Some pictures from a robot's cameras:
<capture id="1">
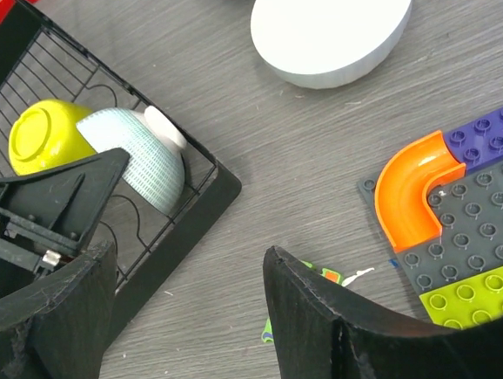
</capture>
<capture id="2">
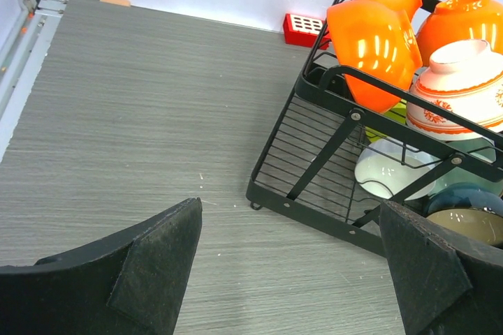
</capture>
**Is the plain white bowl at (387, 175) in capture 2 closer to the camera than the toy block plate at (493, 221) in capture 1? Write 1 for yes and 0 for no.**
0

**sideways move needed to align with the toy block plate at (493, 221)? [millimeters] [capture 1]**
right by 192 millimetres

